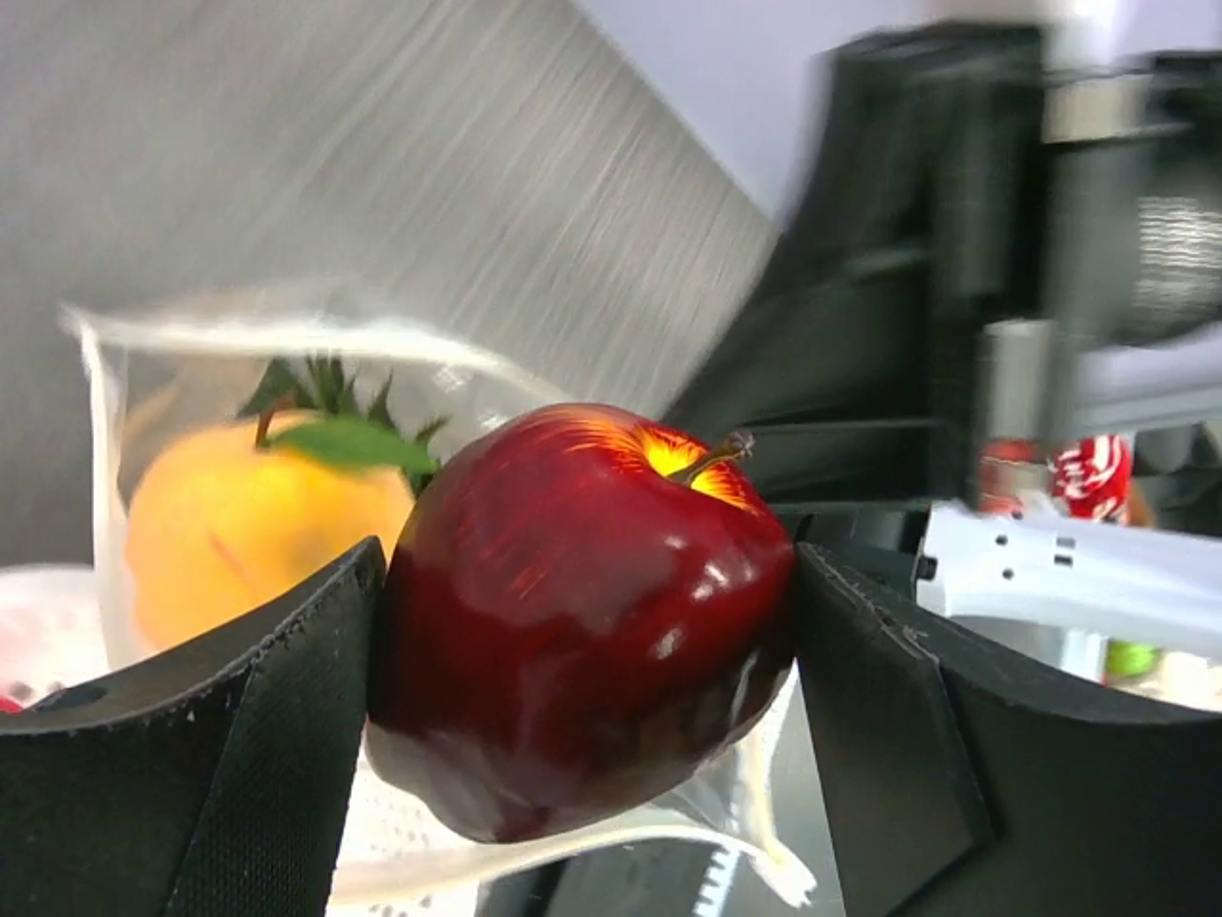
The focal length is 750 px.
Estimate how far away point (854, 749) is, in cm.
11.1
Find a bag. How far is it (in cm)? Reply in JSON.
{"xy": [176, 367], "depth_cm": 34.4}
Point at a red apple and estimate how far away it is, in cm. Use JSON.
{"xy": [583, 619], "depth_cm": 11.5}
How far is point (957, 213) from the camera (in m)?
0.146
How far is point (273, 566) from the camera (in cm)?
19.5
